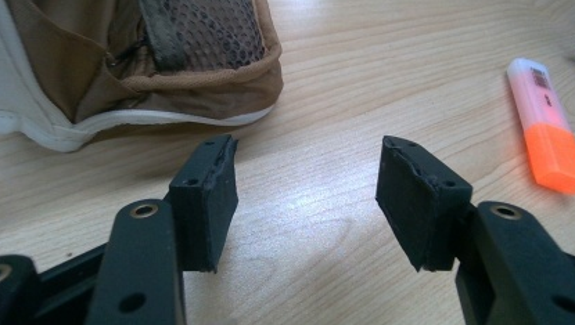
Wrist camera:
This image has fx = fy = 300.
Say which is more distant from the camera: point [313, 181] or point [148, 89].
point [313, 181]
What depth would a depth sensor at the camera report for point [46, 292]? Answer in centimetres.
6.3cm
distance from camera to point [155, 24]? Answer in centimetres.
11.3cm
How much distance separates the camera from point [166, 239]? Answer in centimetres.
6.4cm
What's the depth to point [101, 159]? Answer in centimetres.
13.1cm
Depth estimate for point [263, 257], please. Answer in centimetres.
11.9cm
